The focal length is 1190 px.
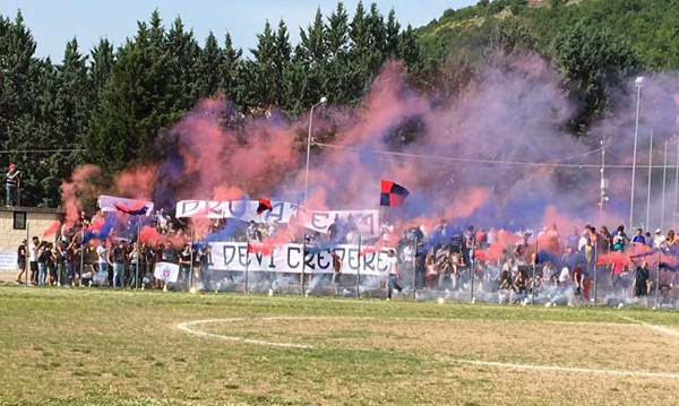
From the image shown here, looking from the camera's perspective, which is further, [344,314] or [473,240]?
[473,240]

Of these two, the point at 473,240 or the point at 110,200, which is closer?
the point at 473,240

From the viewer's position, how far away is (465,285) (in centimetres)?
4184

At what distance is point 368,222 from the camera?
4553cm

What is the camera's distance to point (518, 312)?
35531mm

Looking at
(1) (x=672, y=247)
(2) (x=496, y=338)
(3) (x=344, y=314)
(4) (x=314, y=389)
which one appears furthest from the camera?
(1) (x=672, y=247)

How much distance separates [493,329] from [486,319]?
166 inches

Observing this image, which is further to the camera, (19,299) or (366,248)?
(366,248)

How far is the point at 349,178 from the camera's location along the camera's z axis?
71250 mm

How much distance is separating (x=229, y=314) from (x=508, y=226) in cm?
2725

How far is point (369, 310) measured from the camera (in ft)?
112

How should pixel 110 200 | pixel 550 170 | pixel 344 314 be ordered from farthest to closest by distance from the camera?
pixel 550 170
pixel 110 200
pixel 344 314

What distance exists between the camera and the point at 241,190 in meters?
70.5

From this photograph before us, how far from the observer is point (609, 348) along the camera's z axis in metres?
23.0

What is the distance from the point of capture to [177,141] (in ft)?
251

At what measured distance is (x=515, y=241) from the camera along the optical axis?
43188 millimetres

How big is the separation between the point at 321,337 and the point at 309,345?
2.04 m

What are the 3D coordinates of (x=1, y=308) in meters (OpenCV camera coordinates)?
(-8.32, 2.59, 29.36)

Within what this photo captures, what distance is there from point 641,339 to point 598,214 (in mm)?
51342

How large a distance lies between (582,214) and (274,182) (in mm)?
19153

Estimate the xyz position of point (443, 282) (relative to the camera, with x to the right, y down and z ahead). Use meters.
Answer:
(3.65, 2.79, 42.06)

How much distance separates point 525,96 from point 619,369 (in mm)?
59280

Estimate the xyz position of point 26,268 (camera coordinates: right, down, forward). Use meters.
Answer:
(-12.49, 2.62, 47.59)
